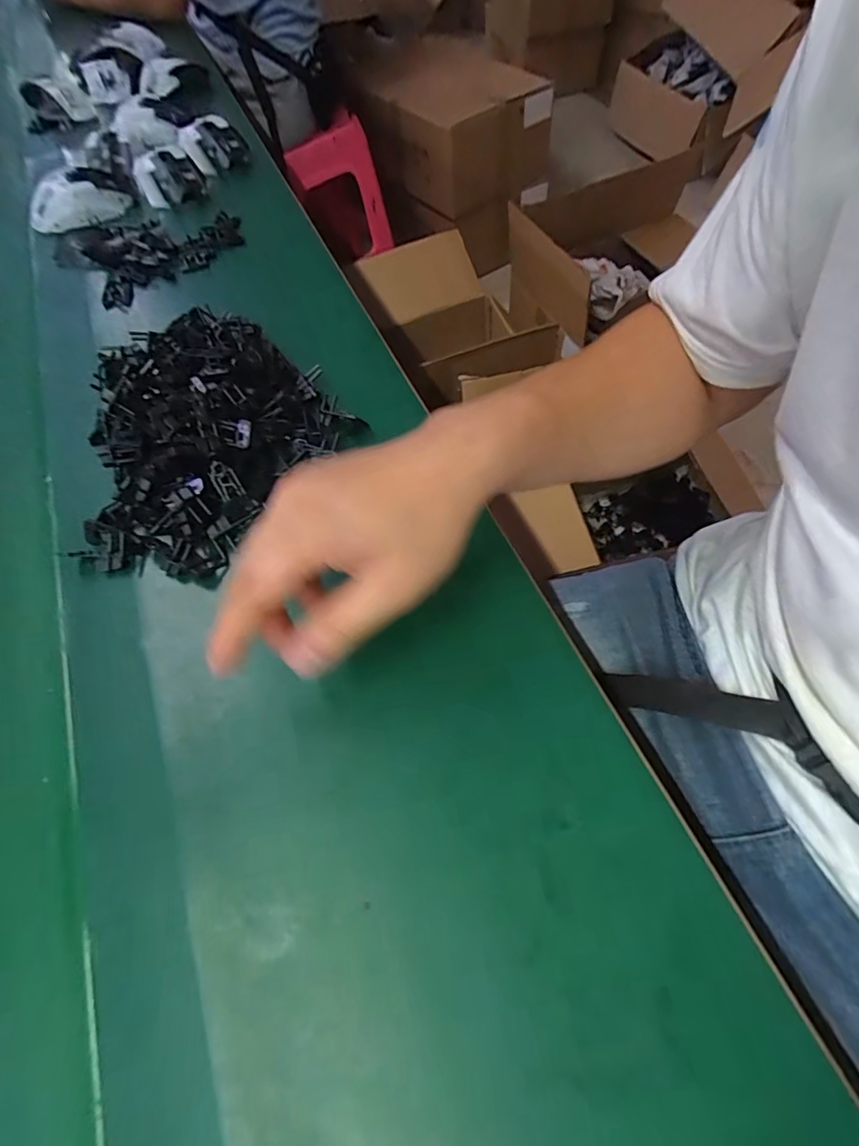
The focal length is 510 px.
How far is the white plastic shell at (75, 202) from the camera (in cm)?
56.2
